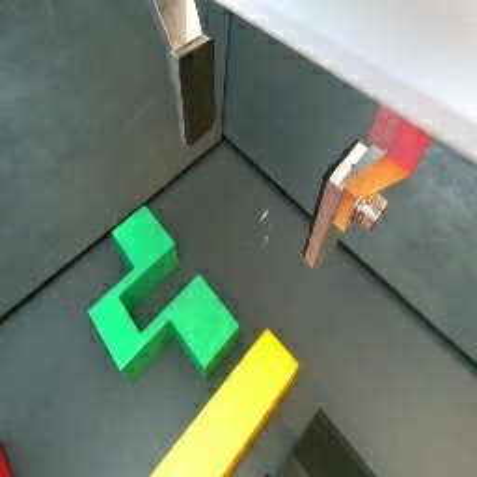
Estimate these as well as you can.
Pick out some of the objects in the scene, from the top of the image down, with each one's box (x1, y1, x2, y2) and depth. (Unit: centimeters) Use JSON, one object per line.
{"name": "green block", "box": [89, 207, 238, 382], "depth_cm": 28.0}
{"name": "yellow rectangular block", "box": [151, 330, 298, 477], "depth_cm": 22.9}

